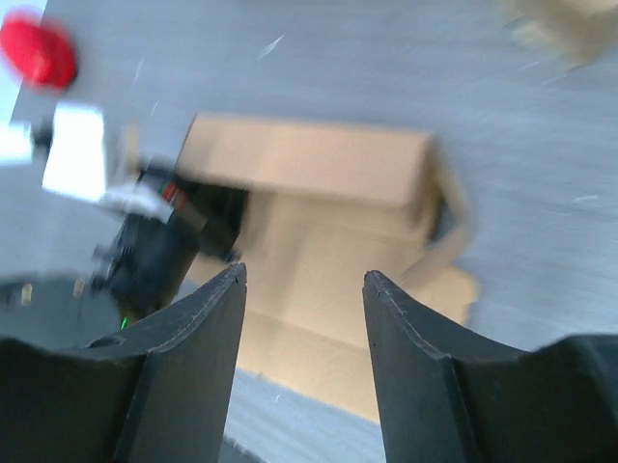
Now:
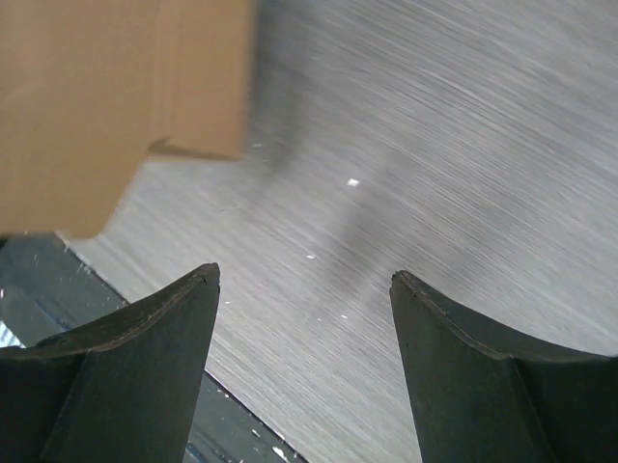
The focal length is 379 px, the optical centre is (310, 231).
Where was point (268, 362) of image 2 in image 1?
[325, 445]
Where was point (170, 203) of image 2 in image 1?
hidden
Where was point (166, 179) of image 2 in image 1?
hidden
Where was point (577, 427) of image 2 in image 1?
on the gripper
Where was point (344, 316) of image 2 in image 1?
hidden
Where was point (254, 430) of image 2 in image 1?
out of view
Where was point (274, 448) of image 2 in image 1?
out of view
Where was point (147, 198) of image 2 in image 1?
hidden
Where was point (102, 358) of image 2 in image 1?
on the gripper
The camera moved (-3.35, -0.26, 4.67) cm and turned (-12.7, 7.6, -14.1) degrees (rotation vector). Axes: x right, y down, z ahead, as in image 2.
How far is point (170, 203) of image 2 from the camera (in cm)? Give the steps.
In image 1: hidden, so can't triangulate
Depth by eye ≈ 31.1 cm
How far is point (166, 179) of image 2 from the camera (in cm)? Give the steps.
In image 1: hidden, so can't triangulate
Depth by eye ≈ 31.2 cm
